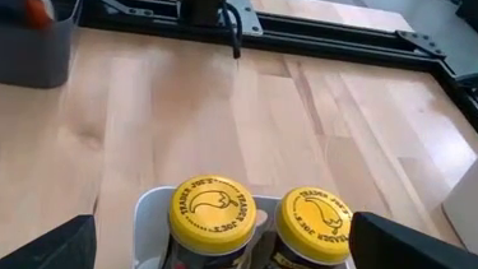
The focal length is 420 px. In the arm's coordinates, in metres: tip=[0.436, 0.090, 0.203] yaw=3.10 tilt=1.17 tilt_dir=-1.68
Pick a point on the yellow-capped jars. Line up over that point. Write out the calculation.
Yellow-capped jars: pixel (212, 214)
Going straight down, the gripper lands: below the image
Gap right in the image ≈ 0.020 m
Gap up in the image ≈ 0.080 m
Image right, in the arm's axes = (cos(yaw), sin(yaw)) = (cos(3.10), sin(3.10)) = (-0.999, 0.042)
Image up, in the arm's axes = (-sin(yaw), cos(yaw)) = (-0.042, -0.999)
Move = gap right × image right + gap up × image up = 0.020 × (-0.999, 0.042) + 0.080 × (-0.042, -0.999) = (-0.023, -0.079) m
New position = tip + move = (0.436, 0.090) + (-0.023, -0.079) = (0.413, 0.011) m
Distance to move = √((-0.023)² + (-0.079)²) = 0.082 m
Lined up to begin with (within 0.02 m)? 0.082 ≥ 0.02, so no
